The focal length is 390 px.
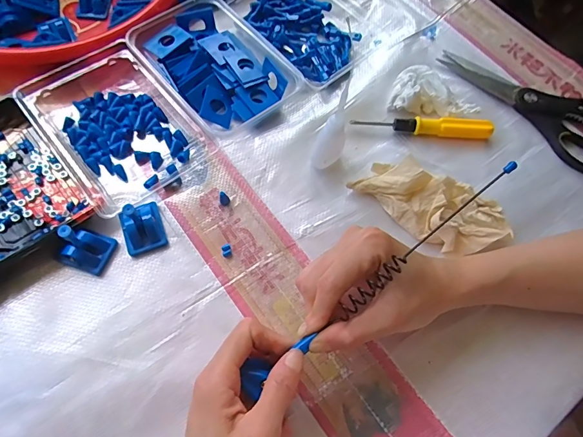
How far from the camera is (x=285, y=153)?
39.3 cm

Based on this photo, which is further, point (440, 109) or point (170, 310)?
point (440, 109)

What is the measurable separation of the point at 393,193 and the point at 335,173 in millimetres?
63

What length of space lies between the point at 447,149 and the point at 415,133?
0.04 metres

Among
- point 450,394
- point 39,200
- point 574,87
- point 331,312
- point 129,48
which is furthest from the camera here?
point 574,87

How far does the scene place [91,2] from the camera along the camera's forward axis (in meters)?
0.45

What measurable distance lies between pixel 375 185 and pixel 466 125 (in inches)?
4.85

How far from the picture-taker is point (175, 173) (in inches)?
14.69

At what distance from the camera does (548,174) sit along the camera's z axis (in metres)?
0.40

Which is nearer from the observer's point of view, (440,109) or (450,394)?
(450,394)

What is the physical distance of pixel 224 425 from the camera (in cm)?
22.6

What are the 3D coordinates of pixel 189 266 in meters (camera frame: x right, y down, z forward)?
(-0.089, 0.042, 0.341)

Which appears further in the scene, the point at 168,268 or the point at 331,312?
the point at 168,268

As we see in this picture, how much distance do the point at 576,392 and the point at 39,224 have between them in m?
0.47

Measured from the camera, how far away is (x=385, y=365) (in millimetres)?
311

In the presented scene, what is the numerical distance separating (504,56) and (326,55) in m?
0.22

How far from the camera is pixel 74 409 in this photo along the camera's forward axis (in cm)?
28.7

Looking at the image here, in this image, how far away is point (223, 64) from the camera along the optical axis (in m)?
0.41

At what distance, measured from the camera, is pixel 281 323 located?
322mm

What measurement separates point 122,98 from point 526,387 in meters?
0.45

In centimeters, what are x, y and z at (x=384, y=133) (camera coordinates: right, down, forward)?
(9.6, -8.9, 40.6)

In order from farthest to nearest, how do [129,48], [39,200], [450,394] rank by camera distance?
[129,48], [39,200], [450,394]

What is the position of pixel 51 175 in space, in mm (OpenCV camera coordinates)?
(-226, -40, 369)
